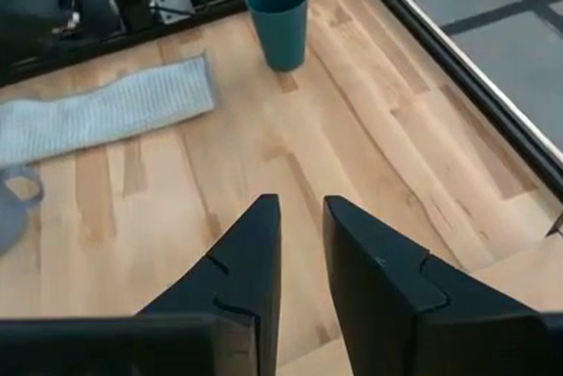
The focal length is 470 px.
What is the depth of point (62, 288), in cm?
49.0
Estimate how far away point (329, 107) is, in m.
0.606
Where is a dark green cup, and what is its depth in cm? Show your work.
Pixel: (280, 20)
Edge pixels: (254, 24), (306, 24)
Size in pixels = 306 - 254 = 52 px
Actual size ≈ 6.6 cm
Depth = focal length * actual size / size in pixels = 470 * 6.6 / 52 = 59.7 cm
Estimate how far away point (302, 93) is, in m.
0.630
